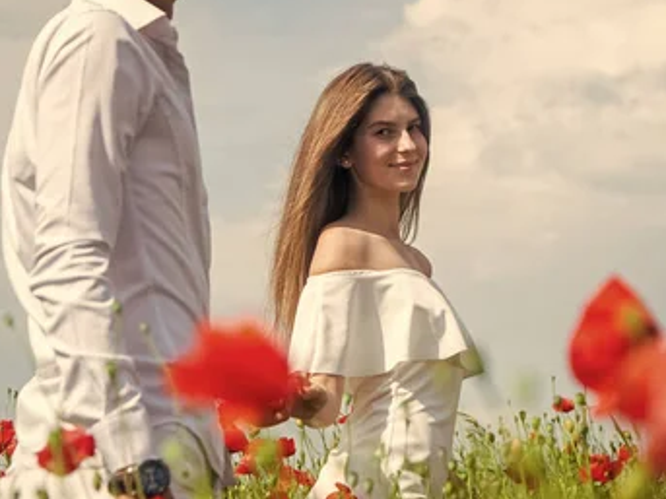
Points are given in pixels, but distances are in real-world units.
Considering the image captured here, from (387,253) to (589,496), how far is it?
1282 mm

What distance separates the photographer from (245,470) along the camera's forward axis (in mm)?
4051

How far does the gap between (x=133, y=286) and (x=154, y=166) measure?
219 millimetres

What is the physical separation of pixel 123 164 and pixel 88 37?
0.73 ft

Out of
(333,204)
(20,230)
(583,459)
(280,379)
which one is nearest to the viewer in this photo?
(280,379)

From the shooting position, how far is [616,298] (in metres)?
1.54

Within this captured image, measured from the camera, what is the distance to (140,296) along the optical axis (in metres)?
2.07

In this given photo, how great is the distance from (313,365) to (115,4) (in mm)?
1371

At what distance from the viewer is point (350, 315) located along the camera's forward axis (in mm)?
3457

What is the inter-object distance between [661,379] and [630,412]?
0.06 m

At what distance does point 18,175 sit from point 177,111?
12.1 inches

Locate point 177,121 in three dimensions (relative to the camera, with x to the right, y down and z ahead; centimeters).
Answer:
(-27, -23, 220)

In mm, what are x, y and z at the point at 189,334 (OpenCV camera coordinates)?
(-243, 144, 2111)

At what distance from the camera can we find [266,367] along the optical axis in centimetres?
175

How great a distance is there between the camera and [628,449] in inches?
143

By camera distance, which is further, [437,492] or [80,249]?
[437,492]

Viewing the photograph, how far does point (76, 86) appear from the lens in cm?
204

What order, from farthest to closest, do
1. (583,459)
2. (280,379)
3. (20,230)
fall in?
(583,459) → (20,230) → (280,379)

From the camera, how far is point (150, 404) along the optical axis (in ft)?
6.58

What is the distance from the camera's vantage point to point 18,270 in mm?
2255

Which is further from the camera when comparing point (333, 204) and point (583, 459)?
point (333, 204)

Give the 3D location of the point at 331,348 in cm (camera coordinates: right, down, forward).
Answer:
(-1, 27, 340)

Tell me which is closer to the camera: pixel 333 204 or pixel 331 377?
pixel 331 377
